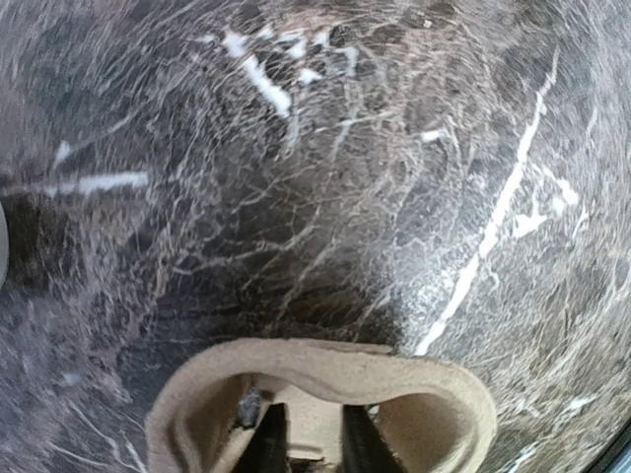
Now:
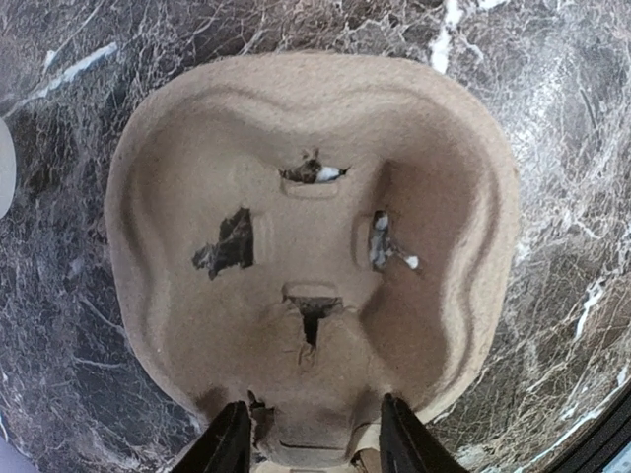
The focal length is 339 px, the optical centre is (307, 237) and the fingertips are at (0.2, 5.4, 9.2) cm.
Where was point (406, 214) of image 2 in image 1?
[396, 421]
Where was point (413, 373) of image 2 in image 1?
out of view
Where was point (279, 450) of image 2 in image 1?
out of view
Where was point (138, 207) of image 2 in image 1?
[182, 429]
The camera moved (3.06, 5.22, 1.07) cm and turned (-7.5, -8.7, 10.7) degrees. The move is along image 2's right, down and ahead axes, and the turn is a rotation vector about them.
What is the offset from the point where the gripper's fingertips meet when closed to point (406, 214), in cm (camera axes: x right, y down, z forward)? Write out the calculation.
In image 1: (396, 421)
Lens distortion: too large to triangulate
Depth ≈ 10.3 cm
Right of the camera = (x - centre x) · depth / focal length = (406 - 307) · 10.3 / 339 = 3.0 cm
Down from the camera = (y - centre y) · depth / focal length = (214 - 237) · 10.3 / 339 = -0.7 cm
Offset = (right, down, depth) - fingertips = (3.0, -0.7, 10.3) - (0.2, 5.4, 9.2) = (2.8, -6.1, 1.1) cm
Between the fingers? no
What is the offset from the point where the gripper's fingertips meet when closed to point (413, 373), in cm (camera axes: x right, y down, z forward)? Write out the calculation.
In image 1: out of view, so can't triangulate
Depth ≈ 9.2 cm
Right of the camera ≈ 3.2 cm
Down from the camera ≈ 4.1 cm
Offset = (right, down, depth) - fingertips = (3.2, 4.1, 9.2) - (0.2, 5.4, 9.2) = (3.0, -1.3, 0.0) cm
Between the fingers? maybe
